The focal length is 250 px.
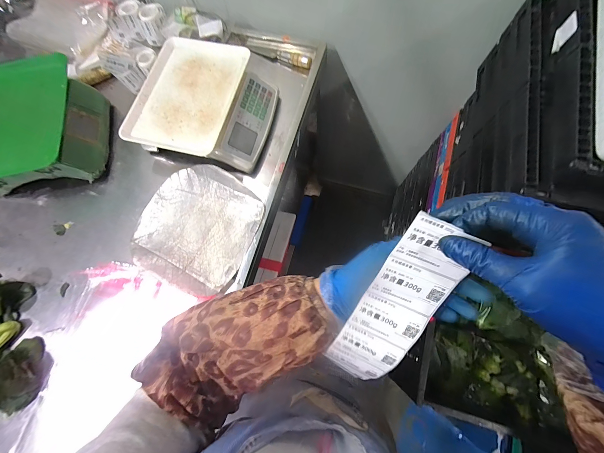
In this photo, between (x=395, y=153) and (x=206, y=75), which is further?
(x=395, y=153)

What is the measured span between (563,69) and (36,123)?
3.742 ft

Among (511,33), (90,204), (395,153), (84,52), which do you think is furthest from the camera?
(395,153)

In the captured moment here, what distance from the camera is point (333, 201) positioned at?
1339 mm

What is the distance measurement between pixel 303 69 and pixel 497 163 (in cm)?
49.4

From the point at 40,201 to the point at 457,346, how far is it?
1146 mm

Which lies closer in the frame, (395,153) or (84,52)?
(84,52)

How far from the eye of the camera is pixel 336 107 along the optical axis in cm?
114.8

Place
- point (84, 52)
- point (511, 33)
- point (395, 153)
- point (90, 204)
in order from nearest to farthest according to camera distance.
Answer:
point (511, 33) < point (90, 204) < point (84, 52) < point (395, 153)

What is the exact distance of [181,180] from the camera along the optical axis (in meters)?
0.584

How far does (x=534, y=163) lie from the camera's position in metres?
0.373

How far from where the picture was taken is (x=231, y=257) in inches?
20.77

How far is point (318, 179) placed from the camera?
127.4 centimetres

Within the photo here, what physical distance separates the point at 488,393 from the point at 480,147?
650 mm

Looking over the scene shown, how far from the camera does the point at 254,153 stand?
574mm

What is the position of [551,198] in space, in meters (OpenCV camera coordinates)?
(0.349, -0.039, 0.356)

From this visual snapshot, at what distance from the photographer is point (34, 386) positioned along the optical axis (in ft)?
1.542

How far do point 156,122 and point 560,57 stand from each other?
2.351 feet

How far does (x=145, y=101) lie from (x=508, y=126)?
71.0cm

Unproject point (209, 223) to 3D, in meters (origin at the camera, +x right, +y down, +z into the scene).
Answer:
(-0.203, -0.007, 0.559)

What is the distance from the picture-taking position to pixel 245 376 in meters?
0.264

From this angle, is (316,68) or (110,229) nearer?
(110,229)

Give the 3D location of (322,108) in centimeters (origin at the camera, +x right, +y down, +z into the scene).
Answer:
(9.2, -52.1, 112.4)
